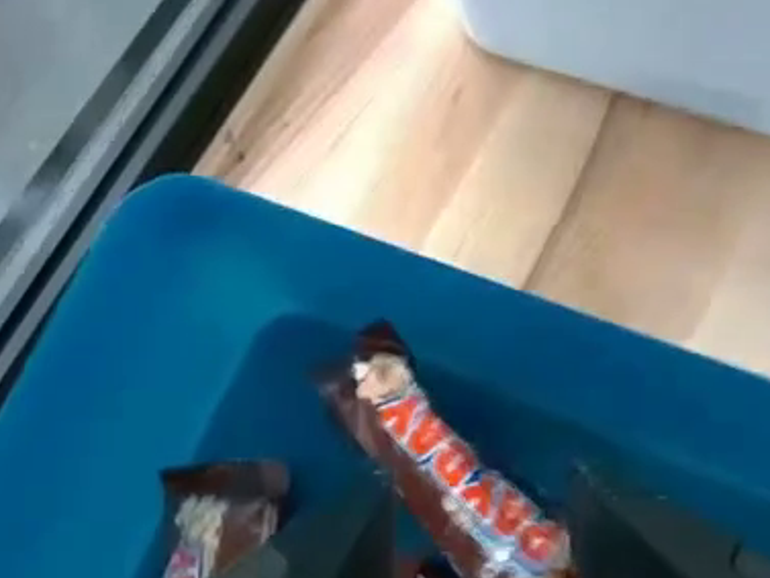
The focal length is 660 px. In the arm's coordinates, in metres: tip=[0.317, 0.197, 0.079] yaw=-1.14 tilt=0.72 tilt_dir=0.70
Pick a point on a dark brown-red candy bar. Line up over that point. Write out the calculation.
Dark brown-red candy bar: pixel (505, 546)
Where the gripper would land: (516, 520)
Error right in the image ≈ -0.003 m
Error up in the image ≈ -0.006 m
Image right, in the arm's axes = (cos(yaw), sin(yaw)) = (cos(-1.14), sin(-1.14)) = (0.418, -0.909)
Image up, in the arm's axes = (-sin(yaw), cos(yaw)) = (0.909, 0.418)
Move = error right × image right + error up × image up = -0.003 × (0.418, -0.909) + (-0.006) × (0.909, 0.418) = (-0.007, 0.000) m
Goal = tip + move = (0.317, 0.197) + (-0.007, 0.000) = (0.310, 0.197) m
Length of the move = √((-0.007)² + 0.000²) = 0.007 m
Lined up to begin with (within 0.02 m)? 0.007 < 0.02, so yes
